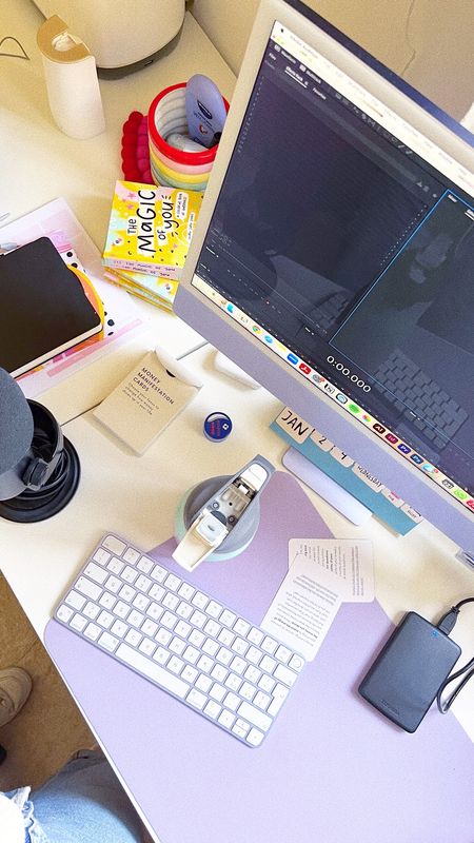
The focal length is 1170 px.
real length of the white keyboard = 27 centimetres
Euclidean distance the white keyboard seen at [179, 639] to the printed paper note seen at [339, 564] = 21 centimetres
longest side of the external hard drive = 12 centimetres
grip width for the external hard drive = 8 centimetres
